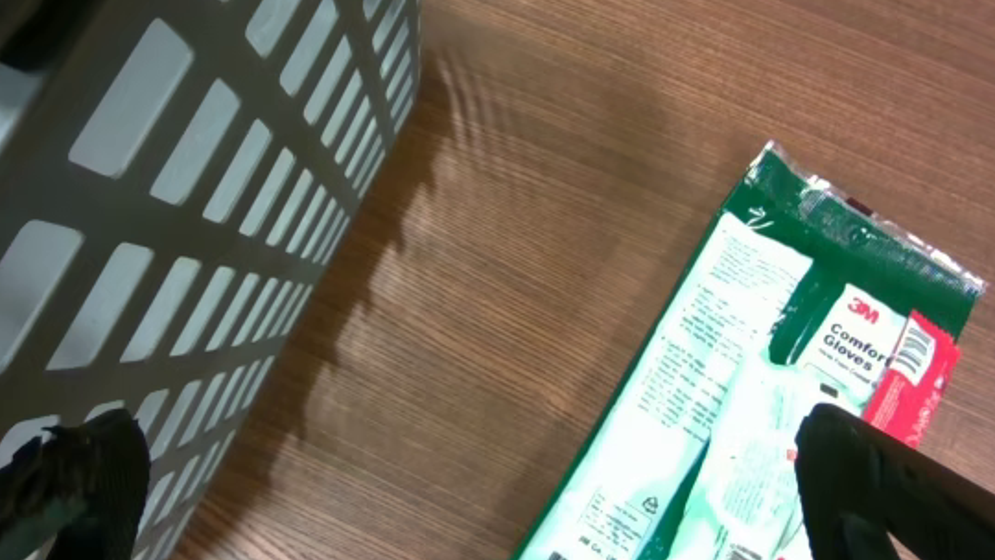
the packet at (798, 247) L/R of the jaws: right
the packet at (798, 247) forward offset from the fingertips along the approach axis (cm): 21.5
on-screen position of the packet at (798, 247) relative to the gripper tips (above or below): above
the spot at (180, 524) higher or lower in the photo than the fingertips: lower
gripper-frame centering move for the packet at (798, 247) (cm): right by 16.9, then down by 7.7
